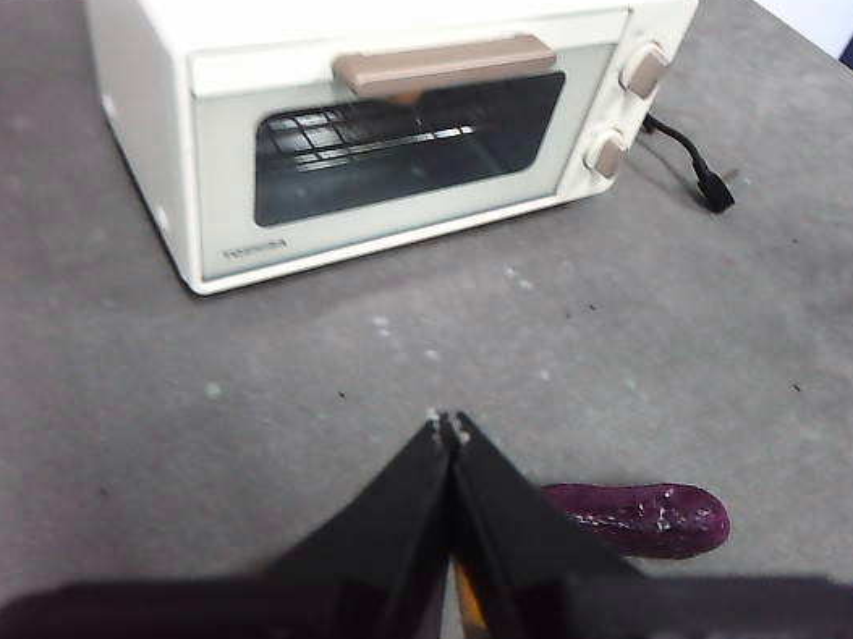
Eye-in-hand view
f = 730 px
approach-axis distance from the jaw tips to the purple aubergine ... 243 millimeters
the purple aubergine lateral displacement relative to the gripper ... right 113 millimeters
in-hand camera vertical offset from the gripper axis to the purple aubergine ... down 201 millimeters
